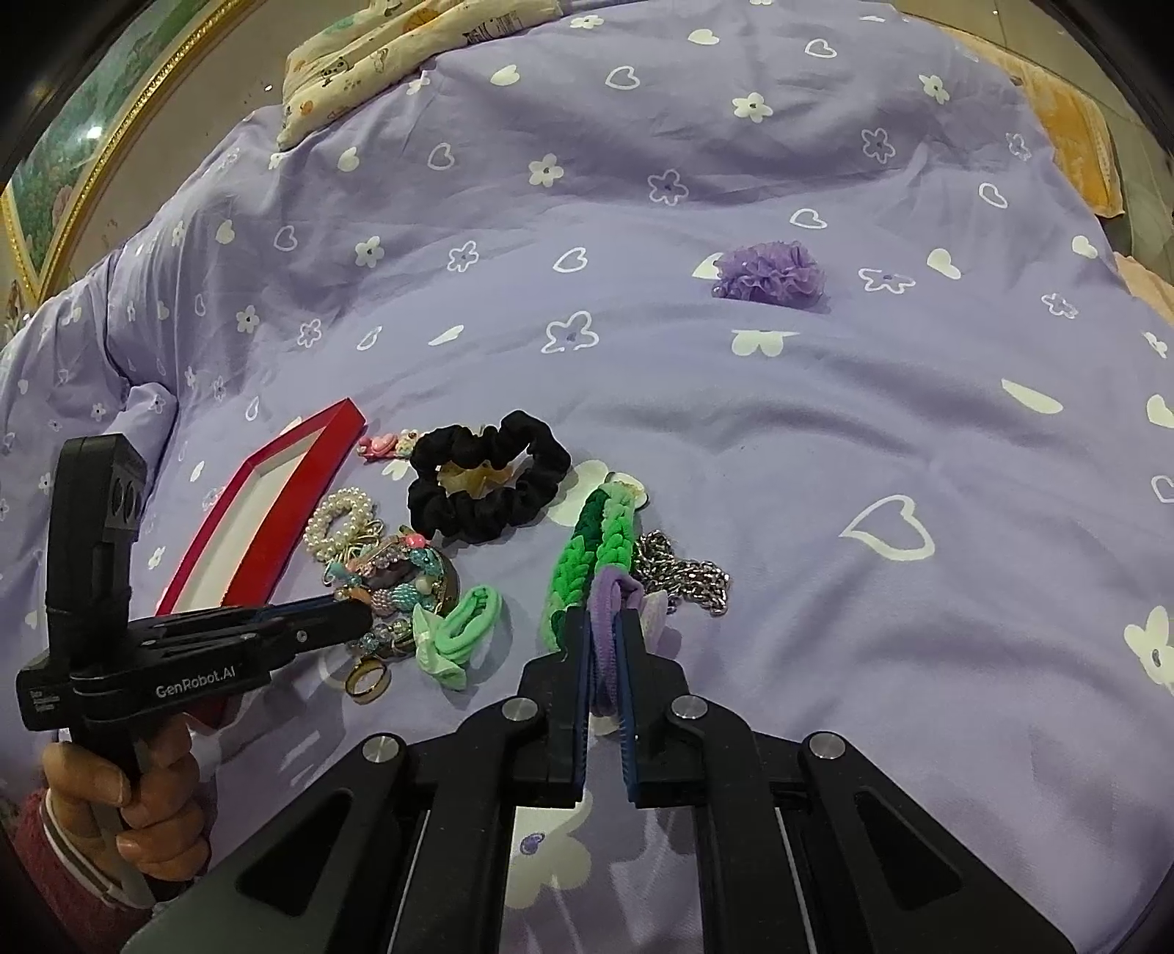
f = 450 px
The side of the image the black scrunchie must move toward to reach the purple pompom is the right.
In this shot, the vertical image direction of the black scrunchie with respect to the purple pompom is down.
